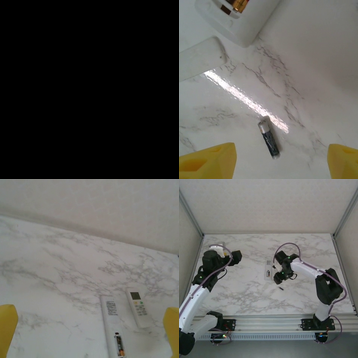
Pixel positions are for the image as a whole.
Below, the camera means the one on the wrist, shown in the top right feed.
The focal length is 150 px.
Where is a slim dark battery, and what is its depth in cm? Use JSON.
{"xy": [269, 139], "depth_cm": 15.1}
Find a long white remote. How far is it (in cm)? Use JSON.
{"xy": [241, 23], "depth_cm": 10.8}
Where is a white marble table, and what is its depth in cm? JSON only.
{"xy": [342, 76], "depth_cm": 13.1}
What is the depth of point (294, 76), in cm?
13.6
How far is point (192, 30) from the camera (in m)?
0.134
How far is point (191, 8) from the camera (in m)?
0.128
